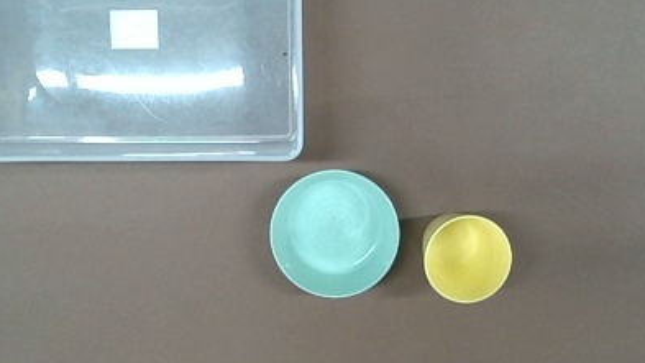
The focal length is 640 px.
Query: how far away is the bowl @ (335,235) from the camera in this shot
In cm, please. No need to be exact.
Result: 63 centimeters.
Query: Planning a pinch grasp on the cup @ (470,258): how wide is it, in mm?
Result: 77 millimeters.
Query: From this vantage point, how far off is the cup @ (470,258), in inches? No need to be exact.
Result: 24 inches.
